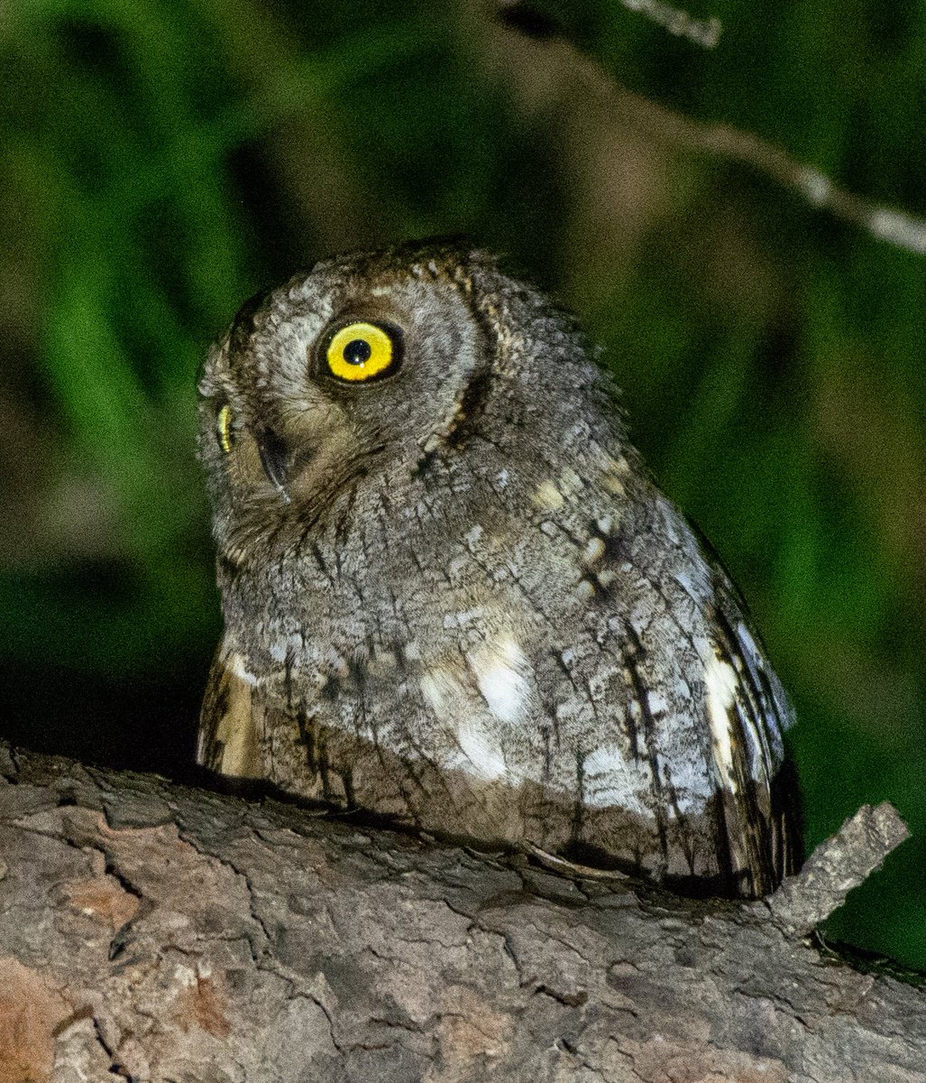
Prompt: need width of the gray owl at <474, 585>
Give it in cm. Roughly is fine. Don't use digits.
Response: Nine centimetres.

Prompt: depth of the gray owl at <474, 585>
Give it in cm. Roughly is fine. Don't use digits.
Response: Twenty-seven centimetres.

